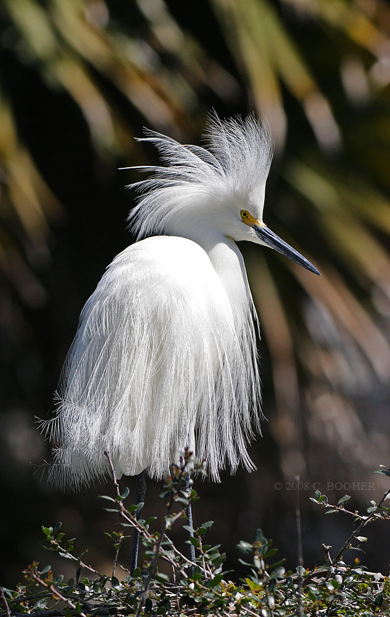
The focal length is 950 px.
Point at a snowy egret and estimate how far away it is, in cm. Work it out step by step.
Pixel: (174, 321)
Opposite edges: (124, 472), (236, 120)
Size in the image = √((236 − 124)² + (472 − 120)²) = 369 px
True size ≈ 36.0 cm
Distance from the camera = focal length × true size / size in the image = 950 × 36.0 / 369 = 92.7 cm
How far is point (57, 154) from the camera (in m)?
1.215
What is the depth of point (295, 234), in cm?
113.2
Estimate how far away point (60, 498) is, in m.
1.271
